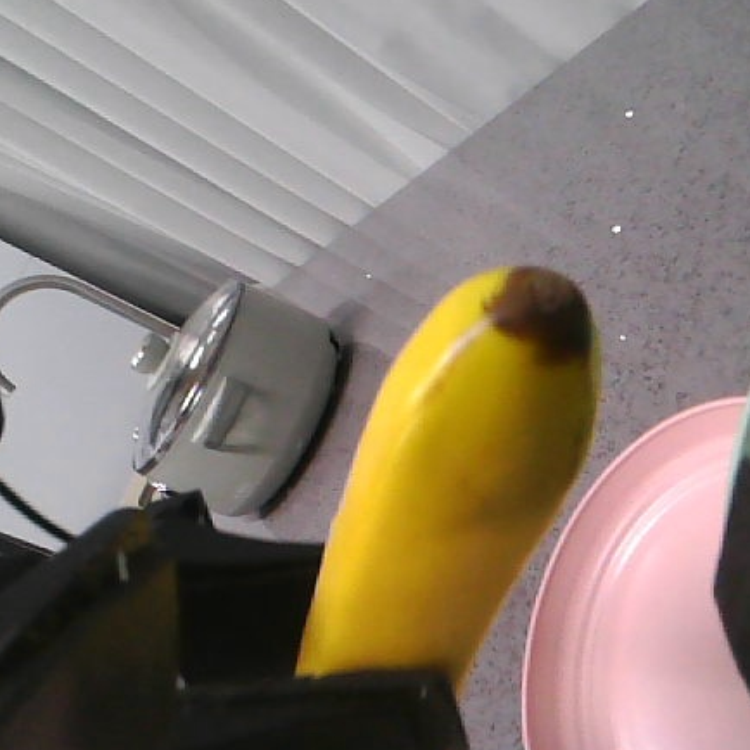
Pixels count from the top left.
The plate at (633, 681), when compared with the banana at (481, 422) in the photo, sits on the right.
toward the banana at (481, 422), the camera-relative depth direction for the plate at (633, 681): closer
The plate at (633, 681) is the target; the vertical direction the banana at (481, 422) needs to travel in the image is down.
